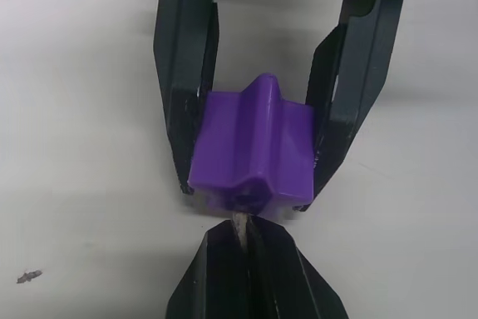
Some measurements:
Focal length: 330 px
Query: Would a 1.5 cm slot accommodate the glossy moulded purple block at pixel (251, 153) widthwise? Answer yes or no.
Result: no
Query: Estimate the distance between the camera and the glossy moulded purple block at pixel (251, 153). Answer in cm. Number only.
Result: 8
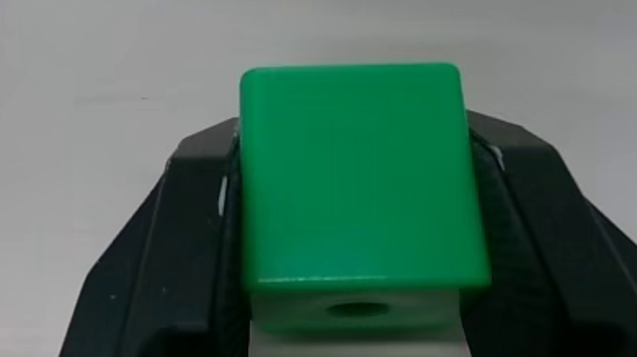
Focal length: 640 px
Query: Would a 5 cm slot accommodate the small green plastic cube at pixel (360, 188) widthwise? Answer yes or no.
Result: yes
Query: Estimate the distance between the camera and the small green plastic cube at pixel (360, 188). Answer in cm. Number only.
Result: 7
